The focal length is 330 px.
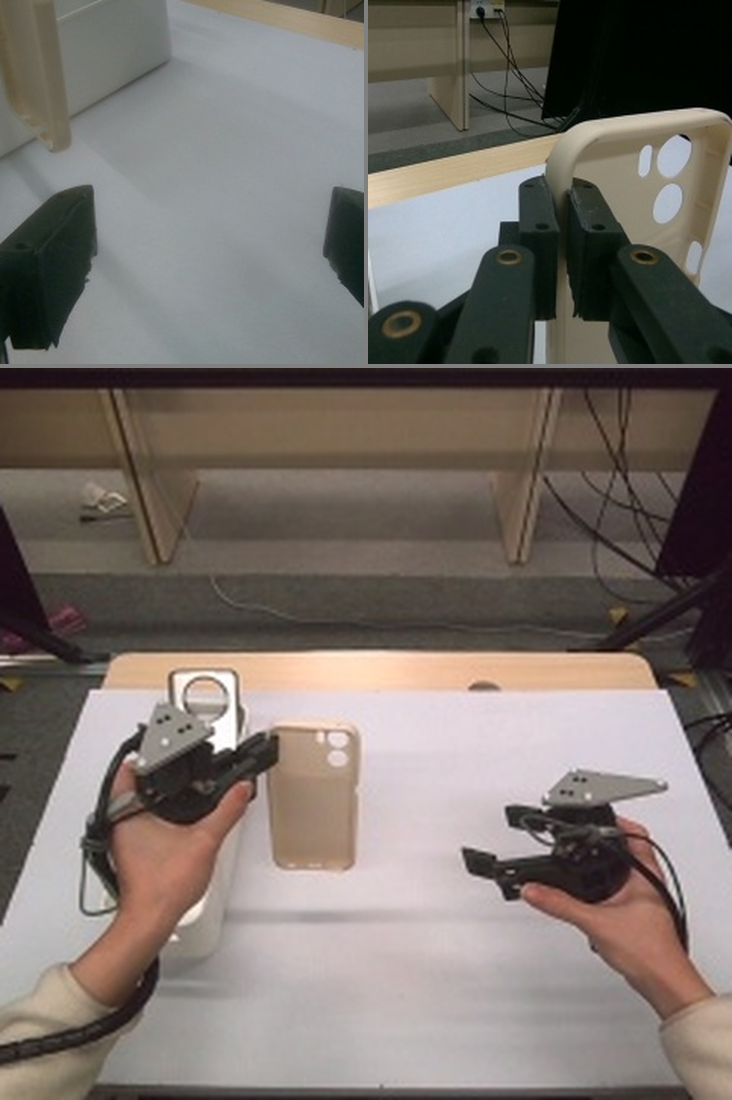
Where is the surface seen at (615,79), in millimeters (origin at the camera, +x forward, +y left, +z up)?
(1445, -283, 443)

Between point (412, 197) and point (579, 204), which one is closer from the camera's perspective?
point (579, 204)

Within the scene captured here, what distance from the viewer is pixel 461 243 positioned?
35.5 cm

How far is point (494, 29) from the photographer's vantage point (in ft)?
5.222

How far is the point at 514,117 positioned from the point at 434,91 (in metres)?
0.558

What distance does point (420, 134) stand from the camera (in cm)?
177.2

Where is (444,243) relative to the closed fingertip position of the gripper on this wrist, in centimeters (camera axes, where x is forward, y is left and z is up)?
(23.7, 11.7, -5.9)

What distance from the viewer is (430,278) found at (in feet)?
1.028

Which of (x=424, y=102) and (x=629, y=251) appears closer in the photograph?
(x=629, y=251)

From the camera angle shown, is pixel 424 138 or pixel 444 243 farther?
pixel 424 138

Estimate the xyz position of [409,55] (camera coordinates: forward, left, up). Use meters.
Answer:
(1.488, 0.654, 0.590)

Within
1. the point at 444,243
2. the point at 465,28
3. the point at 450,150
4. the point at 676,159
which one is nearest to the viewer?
the point at 444,243

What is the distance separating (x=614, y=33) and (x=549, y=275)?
1.442 metres

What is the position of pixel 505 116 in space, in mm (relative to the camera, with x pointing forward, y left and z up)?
(2060, 285, 415)

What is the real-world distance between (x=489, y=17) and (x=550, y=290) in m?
1.684

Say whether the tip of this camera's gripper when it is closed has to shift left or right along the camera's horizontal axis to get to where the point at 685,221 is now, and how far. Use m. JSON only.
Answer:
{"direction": "right", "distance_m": 0.081}

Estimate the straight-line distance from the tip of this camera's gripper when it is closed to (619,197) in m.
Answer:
0.061

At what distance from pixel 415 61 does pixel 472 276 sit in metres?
1.480

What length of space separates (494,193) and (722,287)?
28.2cm

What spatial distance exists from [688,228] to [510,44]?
1.569m

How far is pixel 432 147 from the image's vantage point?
5.538 feet

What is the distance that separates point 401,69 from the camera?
4.949 feet

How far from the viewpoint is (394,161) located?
1553mm

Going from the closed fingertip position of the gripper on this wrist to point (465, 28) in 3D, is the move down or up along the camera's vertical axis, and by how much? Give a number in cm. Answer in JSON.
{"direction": "up", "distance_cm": 73.1}

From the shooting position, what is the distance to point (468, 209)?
39.8 cm

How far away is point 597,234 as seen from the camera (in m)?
0.076

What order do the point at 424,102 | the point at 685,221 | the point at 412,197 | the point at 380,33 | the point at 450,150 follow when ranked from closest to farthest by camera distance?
the point at 685,221 → the point at 412,197 → the point at 380,33 → the point at 450,150 → the point at 424,102
